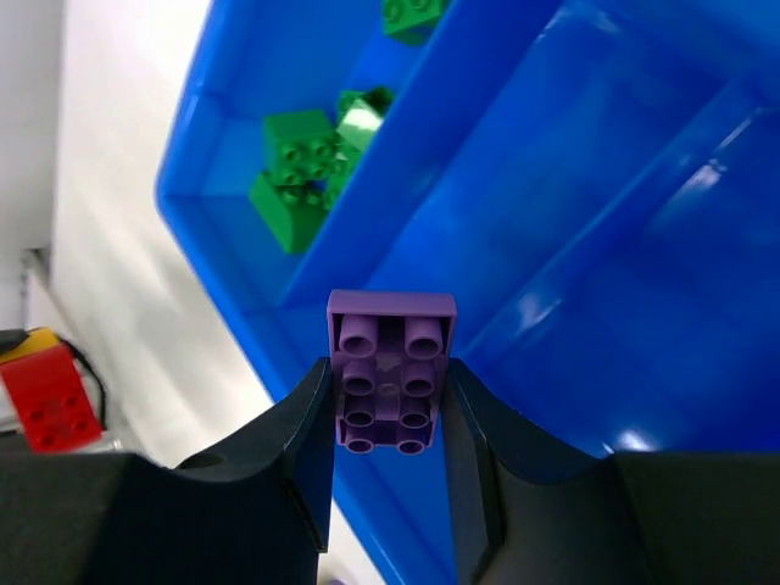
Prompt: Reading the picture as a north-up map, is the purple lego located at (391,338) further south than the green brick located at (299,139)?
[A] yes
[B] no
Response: A

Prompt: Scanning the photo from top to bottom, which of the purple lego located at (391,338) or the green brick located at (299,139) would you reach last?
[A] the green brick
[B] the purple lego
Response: B

